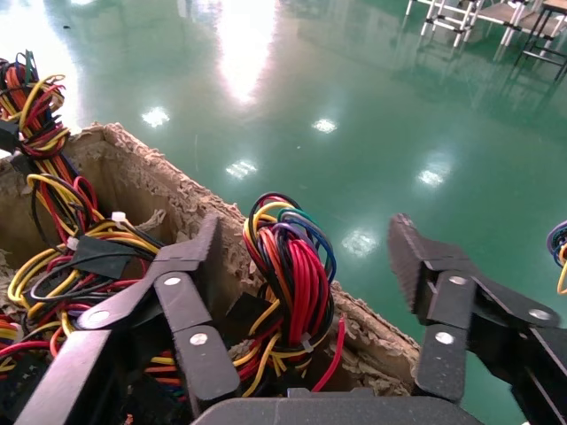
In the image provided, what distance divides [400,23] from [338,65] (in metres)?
1.252

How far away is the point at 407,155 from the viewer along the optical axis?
187.3cm

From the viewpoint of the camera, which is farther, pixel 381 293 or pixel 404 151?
pixel 404 151

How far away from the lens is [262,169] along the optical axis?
1662mm

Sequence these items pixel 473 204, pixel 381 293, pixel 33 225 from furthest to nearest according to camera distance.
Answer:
pixel 473 204, pixel 381 293, pixel 33 225

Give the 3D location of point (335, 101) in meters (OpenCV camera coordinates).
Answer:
(0.293, -0.630, 2.201)

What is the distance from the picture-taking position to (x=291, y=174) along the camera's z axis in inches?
65.22

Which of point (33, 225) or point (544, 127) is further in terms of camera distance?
point (544, 127)

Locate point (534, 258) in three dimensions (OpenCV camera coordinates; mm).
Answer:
(942, 175, 1448)

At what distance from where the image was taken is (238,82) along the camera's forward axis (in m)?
2.230

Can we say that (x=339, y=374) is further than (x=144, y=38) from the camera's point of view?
No

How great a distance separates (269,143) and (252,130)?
0.445 feet

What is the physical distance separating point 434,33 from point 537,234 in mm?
2408

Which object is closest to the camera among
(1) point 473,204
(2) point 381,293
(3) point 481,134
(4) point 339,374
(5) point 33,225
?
(4) point 339,374

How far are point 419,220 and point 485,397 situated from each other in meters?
0.688

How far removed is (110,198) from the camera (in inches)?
10.06

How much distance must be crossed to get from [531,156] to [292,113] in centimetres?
125.4

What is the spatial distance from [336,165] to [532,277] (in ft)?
2.873

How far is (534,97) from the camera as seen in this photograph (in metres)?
2.553

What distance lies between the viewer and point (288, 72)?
240.9 cm

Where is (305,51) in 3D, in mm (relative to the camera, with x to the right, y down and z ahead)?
(150, -1112, 2679)

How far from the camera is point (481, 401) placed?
101.8cm

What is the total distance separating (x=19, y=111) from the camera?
0.204m
